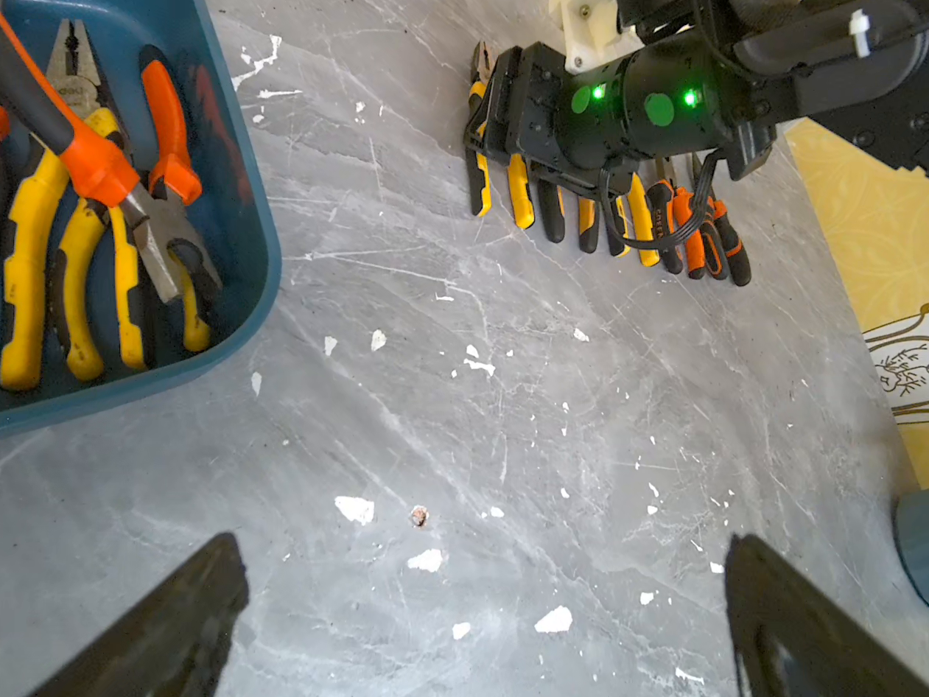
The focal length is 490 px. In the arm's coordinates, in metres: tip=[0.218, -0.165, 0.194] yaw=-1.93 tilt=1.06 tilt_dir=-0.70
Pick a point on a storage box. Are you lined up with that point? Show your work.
Storage box: at (242, 220)
Where the gripper would land if lowered straight down: (281, 564)
Offset right in the picture ~ -0.053 m
Offset up in the picture ~ 0.140 m
Picture right, in the arm's axes = (cos(yaw), sin(yaw)) = (cos(-1.93), sin(-1.93)) = (-0.352, -0.936)
Picture up, in the arm's axes = (-sin(yaw), cos(yaw)) = (0.936, -0.352)
Move = offset right * picture right + offset up * picture up = -0.053 * (-0.352, -0.936) + 0.140 * (0.936, -0.352) = (0.150, 0.000) m
New position = tip + move = (0.218, -0.165) + (0.150, 0.000) = (0.368, -0.165) m
Distance to move = sqrt(0.150**2 + 0.000**2) = 0.150 m
Lined up (within 0.02 m)? 0.150 >= 0.02, so no
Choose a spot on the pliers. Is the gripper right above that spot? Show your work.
Pliers: at (74, 220)
Where the gripper would land if lowered straight down: (281, 564)
Offset right in the picture ~ -0.121 m
Offset up in the picture ~ 0.135 m
Picture right, in the arm's axes = (cos(yaw), sin(yaw)) = (cos(-1.93), sin(-1.93)) = (-0.352, -0.936)
Picture up, in the arm's axes = (-sin(yaw), cos(yaw)) = (0.936, -0.352)
Move = offset right * picture right + offset up * picture up = -0.121 * (-0.352, -0.936) + 0.135 * (0.936, -0.352) = (0.169, 0.066) m
New position = tip + move = (0.218, -0.165) + (0.169, 0.066) = (0.387, -0.099) m
Distance to move = sqrt(0.169**2 + 0.066**2) = 0.181 m
Lined up (within 0.02 m)? 0.181 >= 0.02, so no
